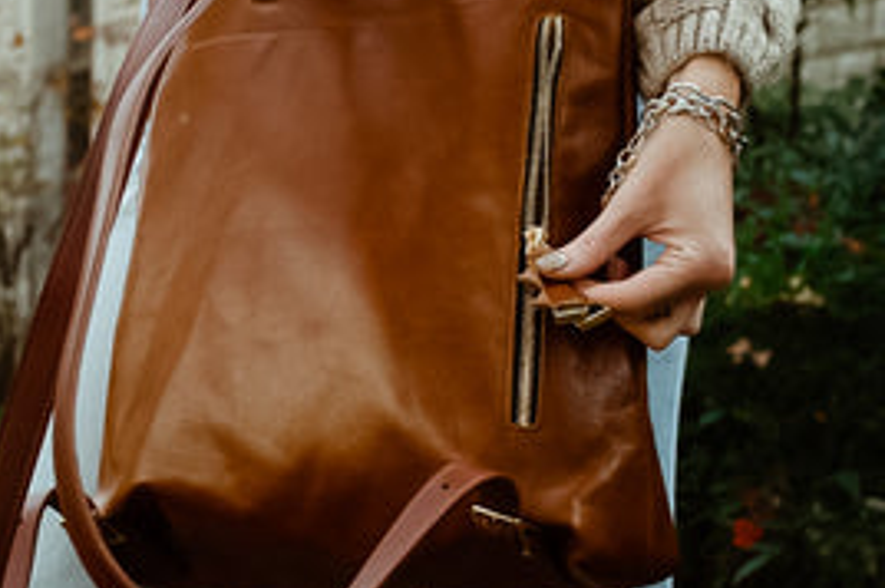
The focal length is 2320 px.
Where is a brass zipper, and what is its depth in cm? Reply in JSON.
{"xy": [536, 219], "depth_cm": 105.4}
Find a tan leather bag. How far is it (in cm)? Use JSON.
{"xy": [348, 285], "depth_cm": 106.4}
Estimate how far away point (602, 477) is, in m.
1.032
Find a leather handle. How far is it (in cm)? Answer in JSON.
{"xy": [67, 275], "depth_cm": 109.5}
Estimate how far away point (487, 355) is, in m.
1.042
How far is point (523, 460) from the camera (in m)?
1.030
